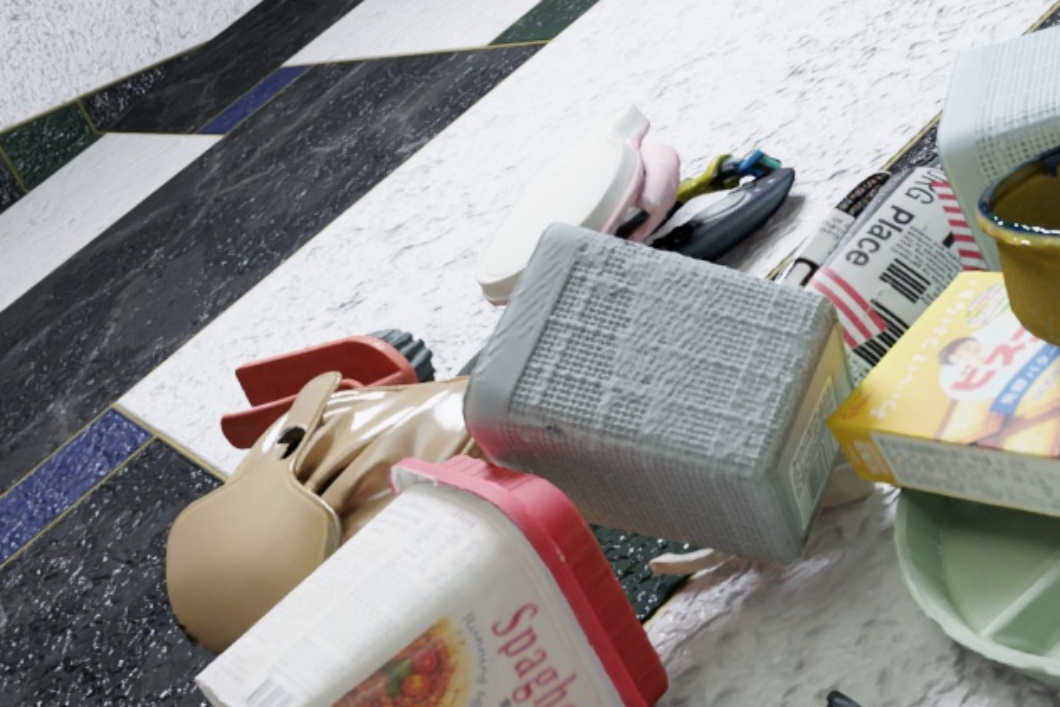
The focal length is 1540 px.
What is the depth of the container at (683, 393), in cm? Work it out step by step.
Edge pixels: (477, 358), (839, 457)
Real size across the view ≈ 13.9 cm
Size in pixels = √((839 - 477)² + (457 - 358)²) = 375 px
Distance = focal length · real size / size in pixels = 1540 · 13.9 / 375 = 57.1 cm
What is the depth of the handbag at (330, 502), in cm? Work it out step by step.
Edge pixels: (172, 608), (463, 379)
Real size across the view ≈ 17.3 cm
Size in pixels = √((463 - 172)² + (608 - 379)²) = 370 px
Distance = focal length · real size / size in pixels = 1540 · 17.3 / 370 = 72.0 cm
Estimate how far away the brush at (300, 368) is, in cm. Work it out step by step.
Edge pixels: (220, 425), (429, 349)
Real size across the view ≈ 12.9 cm
Size in pixels = √((429 - 220)² + (425 - 349)²) = 222 px
Distance = focal length · real size / size in pixels = 1540 · 12.9 / 222 = 89.5 cm
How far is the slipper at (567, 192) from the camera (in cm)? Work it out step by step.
Edge pixels: (478, 284), (672, 147)
Real size across the view ≈ 13.1 cm
Size in pixels = √((672 - 478)² + (284 - 147)²) = 237 px
Distance = focal length · real size / size in pixels = 1540 · 13.1 / 237 = 85.1 cm
